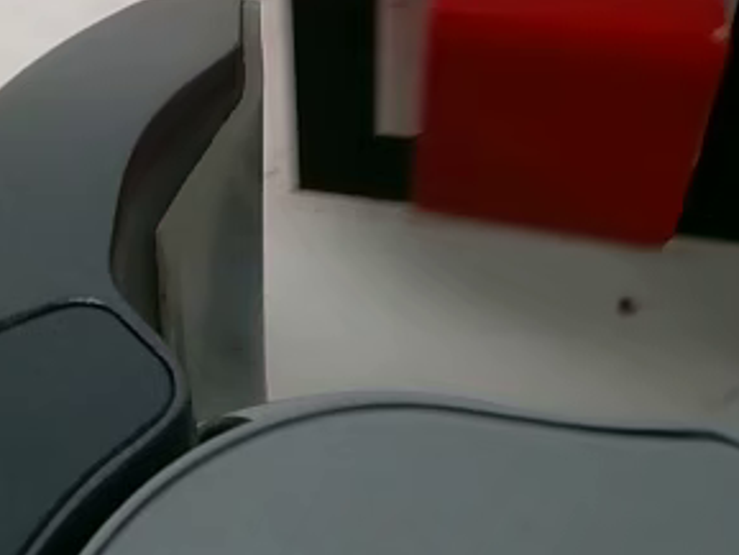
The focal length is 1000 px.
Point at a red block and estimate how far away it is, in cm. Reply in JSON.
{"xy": [576, 29], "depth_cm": 13.2}
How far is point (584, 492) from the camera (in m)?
0.058
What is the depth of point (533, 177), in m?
0.144
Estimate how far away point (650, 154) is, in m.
0.137
